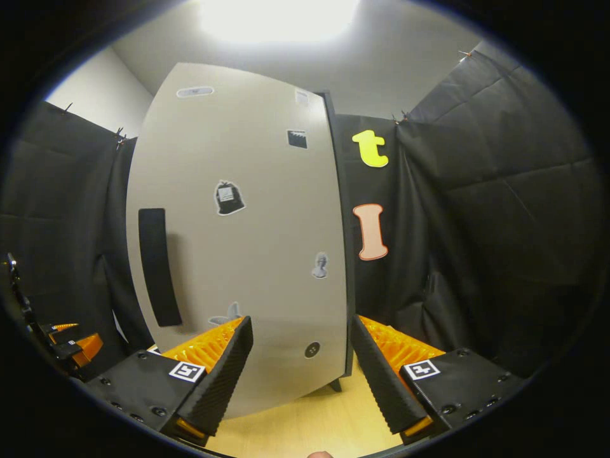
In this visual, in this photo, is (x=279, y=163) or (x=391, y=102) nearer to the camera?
(x=279, y=163)

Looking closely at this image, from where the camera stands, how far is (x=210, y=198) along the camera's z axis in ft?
0.70

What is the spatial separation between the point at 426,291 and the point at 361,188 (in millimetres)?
689

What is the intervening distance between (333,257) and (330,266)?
0.067ft

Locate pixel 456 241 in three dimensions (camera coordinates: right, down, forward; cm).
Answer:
(64.0, 5.5, 68.5)

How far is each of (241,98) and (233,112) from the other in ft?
0.12

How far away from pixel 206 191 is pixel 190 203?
25 mm

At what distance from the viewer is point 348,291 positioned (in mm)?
358

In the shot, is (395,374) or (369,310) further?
(369,310)

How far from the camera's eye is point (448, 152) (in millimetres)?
626

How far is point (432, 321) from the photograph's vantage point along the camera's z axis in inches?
30.72

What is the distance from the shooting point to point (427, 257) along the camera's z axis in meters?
0.89

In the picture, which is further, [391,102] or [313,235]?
[391,102]

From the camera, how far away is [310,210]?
314mm

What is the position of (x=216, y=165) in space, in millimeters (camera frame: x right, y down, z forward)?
(-106, -87, 219)

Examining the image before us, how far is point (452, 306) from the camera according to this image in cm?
70.1

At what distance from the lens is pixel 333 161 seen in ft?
1.18
